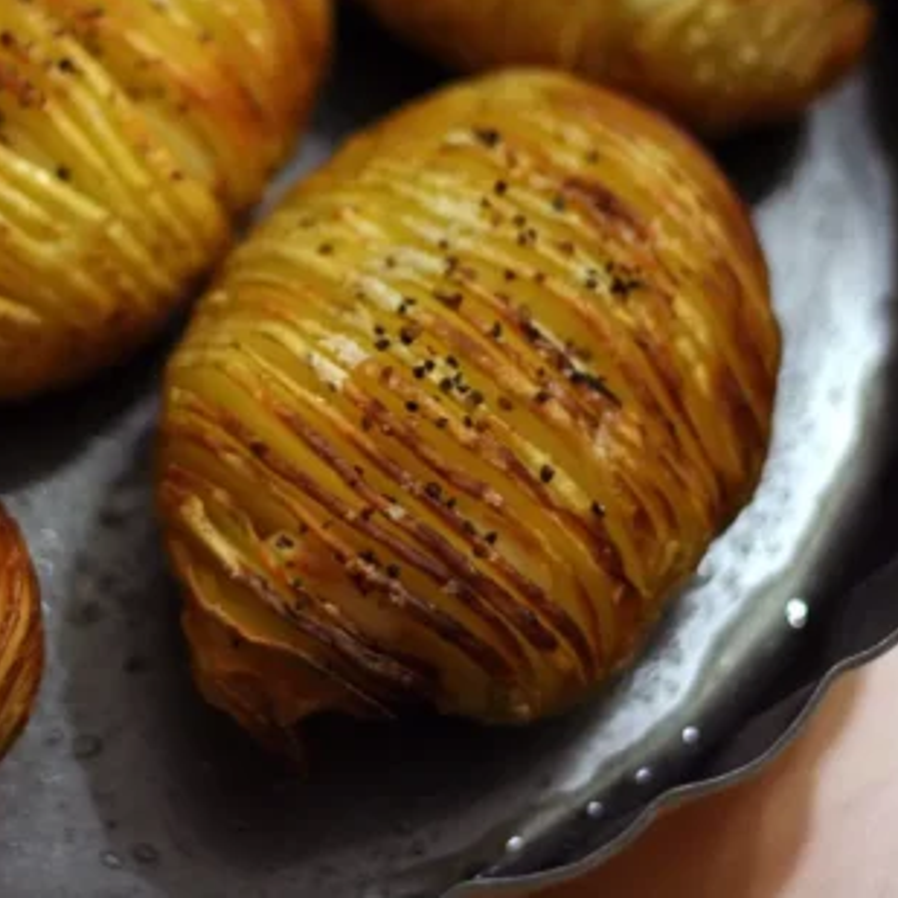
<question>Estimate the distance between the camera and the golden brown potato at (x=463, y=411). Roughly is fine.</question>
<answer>32 cm.</answer>
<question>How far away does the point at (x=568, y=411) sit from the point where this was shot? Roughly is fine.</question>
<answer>32 cm.</answer>
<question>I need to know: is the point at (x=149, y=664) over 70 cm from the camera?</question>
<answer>No.</answer>
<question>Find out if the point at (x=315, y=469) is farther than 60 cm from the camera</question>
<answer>No.</answer>
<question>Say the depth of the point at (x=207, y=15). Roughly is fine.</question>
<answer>35 cm.</answer>
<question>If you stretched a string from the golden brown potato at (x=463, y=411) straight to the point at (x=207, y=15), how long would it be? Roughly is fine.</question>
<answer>7 cm.</answer>
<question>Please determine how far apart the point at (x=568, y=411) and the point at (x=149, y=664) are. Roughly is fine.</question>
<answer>7 cm.</answer>
